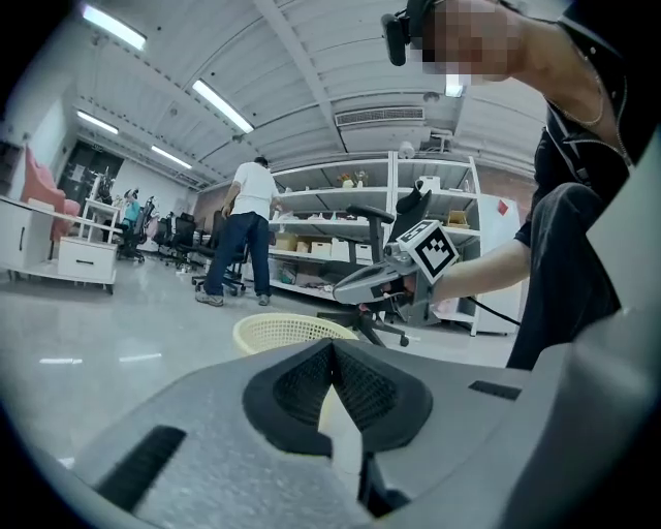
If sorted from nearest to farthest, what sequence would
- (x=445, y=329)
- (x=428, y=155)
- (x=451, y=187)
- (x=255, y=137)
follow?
(x=445, y=329) < (x=451, y=187) < (x=428, y=155) < (x=255, y=137)

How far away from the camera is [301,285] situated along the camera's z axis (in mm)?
2138

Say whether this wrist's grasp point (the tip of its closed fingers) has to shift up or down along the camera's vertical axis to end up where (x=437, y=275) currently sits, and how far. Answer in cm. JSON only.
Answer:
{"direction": "up", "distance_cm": 3.6}

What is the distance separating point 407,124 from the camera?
5.539 feet

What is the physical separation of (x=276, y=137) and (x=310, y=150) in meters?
0.762

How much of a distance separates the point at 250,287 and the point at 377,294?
235.9 cm

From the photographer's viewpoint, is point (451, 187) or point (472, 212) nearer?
point (472, 212)

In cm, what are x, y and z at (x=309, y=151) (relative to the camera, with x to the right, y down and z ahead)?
(-46.3, -241.7, 295.8)

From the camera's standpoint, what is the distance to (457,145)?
160.8 centimetres

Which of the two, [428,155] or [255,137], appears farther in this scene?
[255,137]

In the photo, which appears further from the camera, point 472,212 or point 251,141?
point 251,141

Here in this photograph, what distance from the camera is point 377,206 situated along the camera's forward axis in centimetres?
207.4

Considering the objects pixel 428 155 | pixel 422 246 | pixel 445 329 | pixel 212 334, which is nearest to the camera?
pixel 422 246

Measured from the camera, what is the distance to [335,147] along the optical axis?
8.981 feet

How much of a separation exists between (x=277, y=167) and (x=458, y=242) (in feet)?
12.136

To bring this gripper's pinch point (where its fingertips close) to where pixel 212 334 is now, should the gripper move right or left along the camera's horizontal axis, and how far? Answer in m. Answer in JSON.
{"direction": "left", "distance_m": 0.621}

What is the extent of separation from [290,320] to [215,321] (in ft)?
2.405

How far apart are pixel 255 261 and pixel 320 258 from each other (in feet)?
2.374

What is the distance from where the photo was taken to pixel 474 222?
4.372 ft

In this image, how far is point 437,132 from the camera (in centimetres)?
168.4

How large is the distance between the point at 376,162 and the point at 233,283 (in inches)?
92.15

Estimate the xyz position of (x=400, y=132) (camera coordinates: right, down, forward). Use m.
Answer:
(1.034, -1.931, 1.810)

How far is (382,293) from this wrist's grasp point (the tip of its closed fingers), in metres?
0.120

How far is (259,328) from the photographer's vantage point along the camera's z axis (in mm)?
369

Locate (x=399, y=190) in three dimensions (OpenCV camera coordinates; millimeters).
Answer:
(764, -802, 1570)

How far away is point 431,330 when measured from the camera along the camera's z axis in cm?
131.1

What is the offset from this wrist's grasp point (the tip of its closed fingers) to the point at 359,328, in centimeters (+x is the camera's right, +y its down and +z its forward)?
(16.5, 33.7, 76.5)
